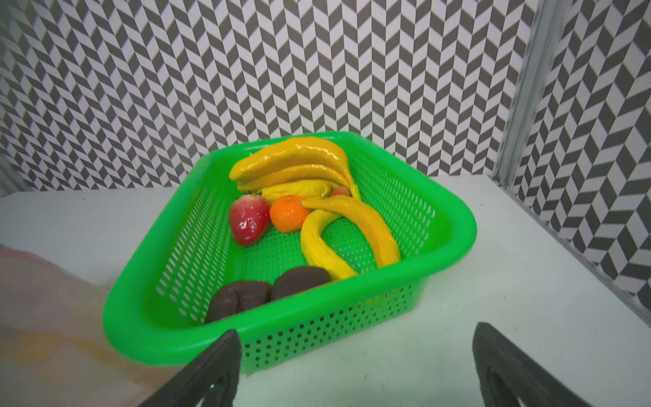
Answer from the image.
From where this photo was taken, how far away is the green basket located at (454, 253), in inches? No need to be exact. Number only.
6
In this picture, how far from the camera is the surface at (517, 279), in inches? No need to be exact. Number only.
10
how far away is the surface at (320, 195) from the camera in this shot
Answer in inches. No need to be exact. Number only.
14
